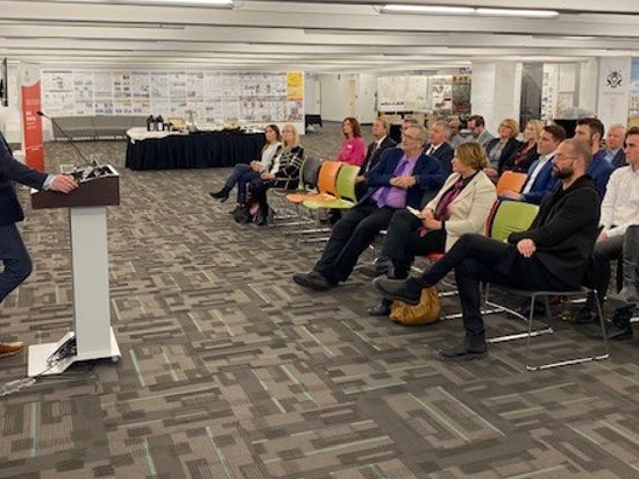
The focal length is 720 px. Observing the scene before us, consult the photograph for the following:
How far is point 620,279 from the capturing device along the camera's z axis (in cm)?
501

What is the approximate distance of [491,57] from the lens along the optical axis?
18500 millimetres

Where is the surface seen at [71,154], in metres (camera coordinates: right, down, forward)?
(-6.49, -2.24, 18.77)

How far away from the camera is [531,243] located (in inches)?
157

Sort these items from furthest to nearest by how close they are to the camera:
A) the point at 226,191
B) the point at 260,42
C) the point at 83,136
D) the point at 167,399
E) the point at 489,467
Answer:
the point at 83,136 → the point at 260,42 → the point at 226,191 → the point at 167,399 → the point at 489,467

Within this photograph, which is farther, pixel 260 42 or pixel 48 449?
pixel 260 42

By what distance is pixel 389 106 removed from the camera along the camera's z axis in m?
30.6

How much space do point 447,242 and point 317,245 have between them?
2566mm

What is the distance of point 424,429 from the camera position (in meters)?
3.30

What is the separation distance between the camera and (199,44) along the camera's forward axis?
1320 centimetres

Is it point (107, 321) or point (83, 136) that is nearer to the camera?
point (107, 321)

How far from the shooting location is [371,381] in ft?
12.6

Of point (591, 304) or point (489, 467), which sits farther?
point (591, 304)

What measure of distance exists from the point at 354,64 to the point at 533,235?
64.6ft

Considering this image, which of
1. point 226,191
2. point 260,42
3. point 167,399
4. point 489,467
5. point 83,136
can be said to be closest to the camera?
point 489,467

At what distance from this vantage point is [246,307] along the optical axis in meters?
5.14

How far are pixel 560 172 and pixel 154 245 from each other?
4401 millimetres

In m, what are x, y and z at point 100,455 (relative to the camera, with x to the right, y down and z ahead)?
(-0.92, 0.91, 3.08)

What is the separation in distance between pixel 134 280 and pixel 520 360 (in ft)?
10.5

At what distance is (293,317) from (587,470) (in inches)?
92.8

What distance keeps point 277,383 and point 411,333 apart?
1.13 meters

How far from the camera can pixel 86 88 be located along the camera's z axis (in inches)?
928

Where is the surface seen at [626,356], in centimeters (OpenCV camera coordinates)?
(178, 68, 419)
